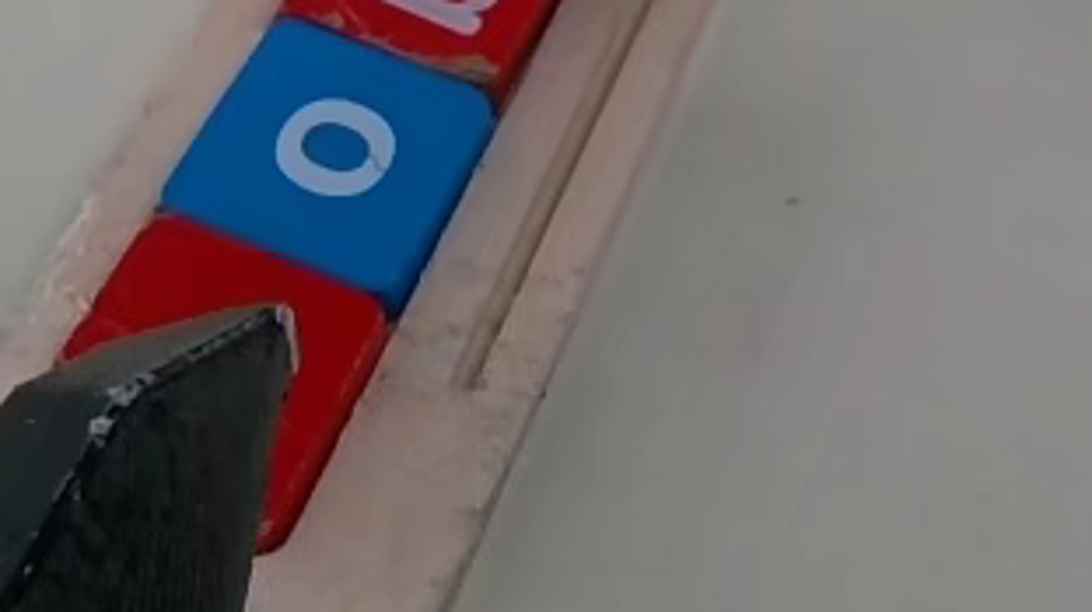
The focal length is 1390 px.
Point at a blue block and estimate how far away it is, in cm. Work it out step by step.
Position in the image: (341, 148)
Opposite edges: (223, 103), (452, 207)
Apparent span = √((452 - 223)² + (207 - 103)²) = 252 px
Physical span ≈ 3.1 cm
Depth = focal length × physical span / apparent span = 1390 × 3.1 / 252 = 17.1 cm
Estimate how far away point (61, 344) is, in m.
0.160
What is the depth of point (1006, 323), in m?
0.175
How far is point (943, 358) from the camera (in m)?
0.172
